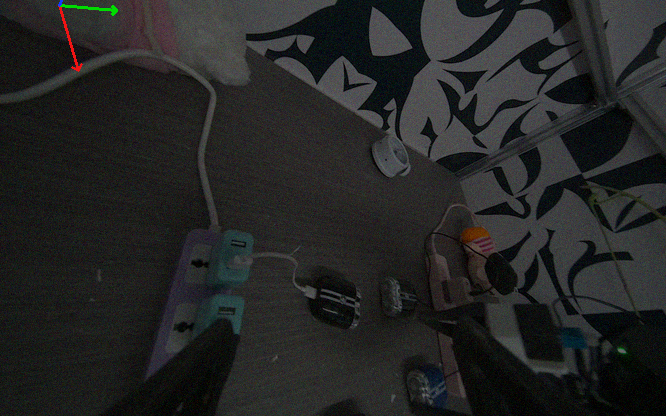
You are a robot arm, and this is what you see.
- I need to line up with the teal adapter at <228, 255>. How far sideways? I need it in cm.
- 9.2 centimeters to the left.
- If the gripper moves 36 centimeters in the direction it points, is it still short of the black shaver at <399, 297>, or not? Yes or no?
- No.
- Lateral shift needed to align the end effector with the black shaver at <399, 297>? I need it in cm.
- 9.5 centimeters to the right.
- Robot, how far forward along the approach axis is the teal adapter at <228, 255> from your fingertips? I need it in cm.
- 9.1 centimeters.
